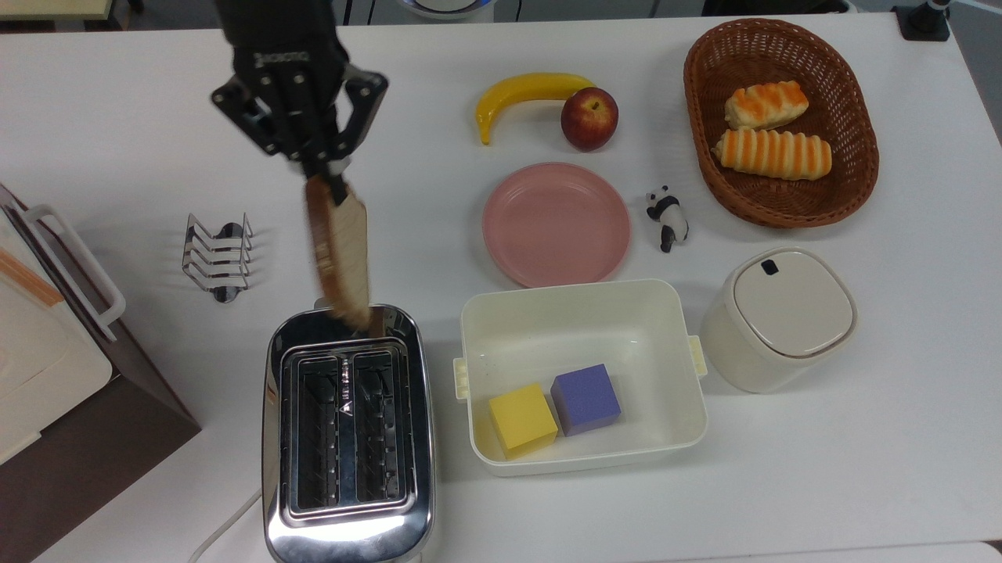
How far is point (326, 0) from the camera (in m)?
0.460
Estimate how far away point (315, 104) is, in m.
0.488
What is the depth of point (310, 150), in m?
0.531
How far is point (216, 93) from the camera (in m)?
0.503
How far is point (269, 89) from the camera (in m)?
0.484
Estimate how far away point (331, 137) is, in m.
0.525
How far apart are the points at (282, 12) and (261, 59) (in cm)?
5.4
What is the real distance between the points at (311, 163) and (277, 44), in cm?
10.4
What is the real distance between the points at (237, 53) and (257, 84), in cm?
2.6
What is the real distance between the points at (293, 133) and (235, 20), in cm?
8.8
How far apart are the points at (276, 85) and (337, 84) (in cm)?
4.3
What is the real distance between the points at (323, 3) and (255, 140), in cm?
11.9
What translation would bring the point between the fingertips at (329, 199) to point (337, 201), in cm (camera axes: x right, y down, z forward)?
0.9, 0.3, -0.8
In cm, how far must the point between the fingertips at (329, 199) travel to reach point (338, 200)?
1.2
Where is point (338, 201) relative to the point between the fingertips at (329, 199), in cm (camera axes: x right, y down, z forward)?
0.9, 0.3, -0.8
